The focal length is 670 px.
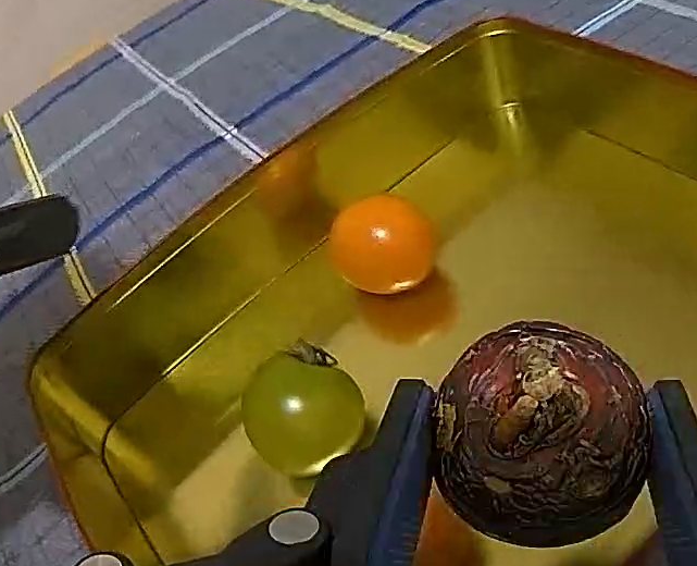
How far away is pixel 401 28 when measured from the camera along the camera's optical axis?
1.236 ft

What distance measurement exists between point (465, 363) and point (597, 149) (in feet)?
0.575

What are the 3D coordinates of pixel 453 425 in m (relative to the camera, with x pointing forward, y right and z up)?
(0.110, 0.017, -0.024)

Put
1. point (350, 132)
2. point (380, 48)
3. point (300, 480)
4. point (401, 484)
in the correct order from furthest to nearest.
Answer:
point (380, 48) → point (350, 132) → point (300, 480) → point (401, 484)

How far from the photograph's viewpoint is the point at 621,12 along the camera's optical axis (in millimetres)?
324

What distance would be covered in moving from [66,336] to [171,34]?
340mm

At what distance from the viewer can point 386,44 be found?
36.9cm

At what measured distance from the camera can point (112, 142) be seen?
1.307 feet

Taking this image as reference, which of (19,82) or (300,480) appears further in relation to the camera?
(19,82)

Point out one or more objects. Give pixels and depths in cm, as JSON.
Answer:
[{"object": "green tomato-like fruit", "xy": [302, 416], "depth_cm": 18.9}, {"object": "dark reddish-brown wrinkled round fruit", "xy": [542, 432], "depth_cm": 10.0}, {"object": "shiny gold rectangular tin", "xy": [683, 131], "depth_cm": 21.6}, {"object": "round orange fruit", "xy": [381, 242], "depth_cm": 22.4}]

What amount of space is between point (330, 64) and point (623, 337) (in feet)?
0.805

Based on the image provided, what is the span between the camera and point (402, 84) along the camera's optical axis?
0.254 metres

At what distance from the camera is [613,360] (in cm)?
10.6

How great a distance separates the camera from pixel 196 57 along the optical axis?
0.442 meters

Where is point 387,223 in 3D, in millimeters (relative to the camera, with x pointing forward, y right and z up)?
(224, 13, 20)

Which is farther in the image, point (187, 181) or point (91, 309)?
point (187, 181)

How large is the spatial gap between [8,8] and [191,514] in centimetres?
158.1

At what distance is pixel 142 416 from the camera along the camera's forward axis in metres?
0.246
